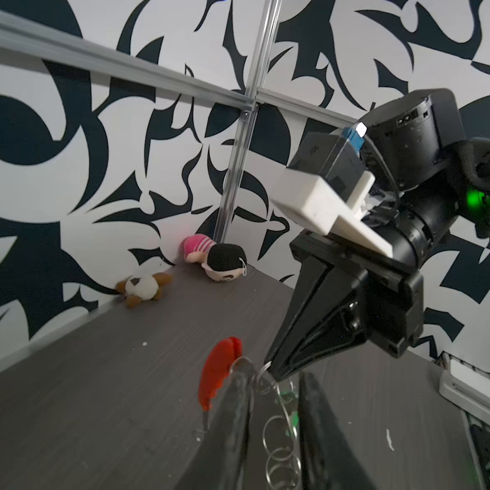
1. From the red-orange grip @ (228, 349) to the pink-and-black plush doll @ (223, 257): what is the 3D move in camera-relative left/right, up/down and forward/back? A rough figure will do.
left by 9 centimeters, up by 4 centimeters and forward by 45 centimeters
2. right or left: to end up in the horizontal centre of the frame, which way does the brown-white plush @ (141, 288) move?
right
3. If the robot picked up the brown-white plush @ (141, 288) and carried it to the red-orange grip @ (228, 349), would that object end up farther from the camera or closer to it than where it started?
closer
